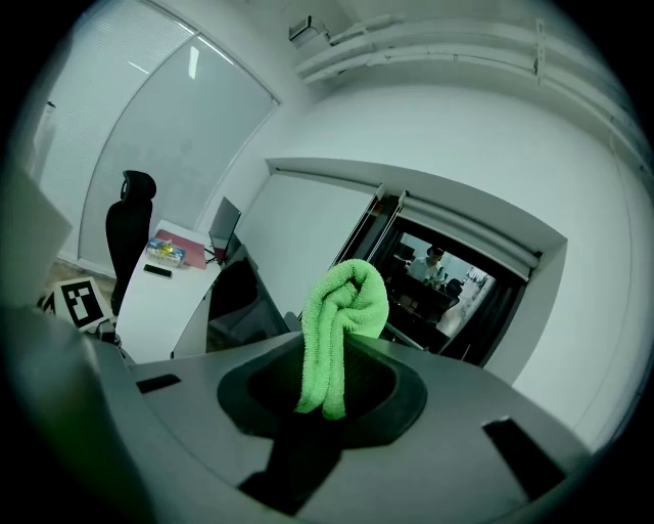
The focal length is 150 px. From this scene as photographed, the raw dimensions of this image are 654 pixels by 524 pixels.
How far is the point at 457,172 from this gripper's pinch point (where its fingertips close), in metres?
0.728

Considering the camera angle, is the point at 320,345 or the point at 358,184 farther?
the point at 358,184

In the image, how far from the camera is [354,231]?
0.814 m

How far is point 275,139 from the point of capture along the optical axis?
1368 mm

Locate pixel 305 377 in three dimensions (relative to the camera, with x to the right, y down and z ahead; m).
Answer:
(-0.014, 0.073, 0.082)

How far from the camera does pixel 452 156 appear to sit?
46.7 cm

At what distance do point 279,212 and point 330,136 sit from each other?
0.694 meters

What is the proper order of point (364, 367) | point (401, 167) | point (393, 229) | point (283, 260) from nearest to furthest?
point (364, 367)
point (401, 167)
point (393, 229)
point (283, 260)

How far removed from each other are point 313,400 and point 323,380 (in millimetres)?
15

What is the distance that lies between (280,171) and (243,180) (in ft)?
1.297

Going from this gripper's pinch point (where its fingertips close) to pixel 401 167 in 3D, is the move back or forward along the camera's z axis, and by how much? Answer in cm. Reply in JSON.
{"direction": "forward", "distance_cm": 47.3}

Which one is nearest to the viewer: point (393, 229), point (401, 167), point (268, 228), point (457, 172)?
point (457, 172)

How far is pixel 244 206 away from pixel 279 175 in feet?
1.639

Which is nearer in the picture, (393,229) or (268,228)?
(393,229)

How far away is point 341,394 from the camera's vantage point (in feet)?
0.261

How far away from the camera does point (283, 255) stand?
1.036 metres

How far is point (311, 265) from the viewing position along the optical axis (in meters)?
0.892

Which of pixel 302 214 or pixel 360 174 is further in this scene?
pixel 302 214

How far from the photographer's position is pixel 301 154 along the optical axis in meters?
1.034

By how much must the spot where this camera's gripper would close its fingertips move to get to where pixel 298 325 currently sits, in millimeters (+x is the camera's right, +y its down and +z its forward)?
(-97, 193, 437)

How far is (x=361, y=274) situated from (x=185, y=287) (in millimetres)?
940

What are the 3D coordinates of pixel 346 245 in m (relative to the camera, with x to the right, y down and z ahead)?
(0.108, -0.078, 0.821)

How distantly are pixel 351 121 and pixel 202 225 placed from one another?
1.619 m

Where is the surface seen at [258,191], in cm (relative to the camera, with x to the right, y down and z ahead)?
(-74.9, -73.7, 152.6)

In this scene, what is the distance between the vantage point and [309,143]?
104.4cm

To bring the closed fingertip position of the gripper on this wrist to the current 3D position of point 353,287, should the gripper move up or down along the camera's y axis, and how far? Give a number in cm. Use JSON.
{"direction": "up", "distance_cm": 3.6}

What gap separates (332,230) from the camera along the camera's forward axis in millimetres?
877
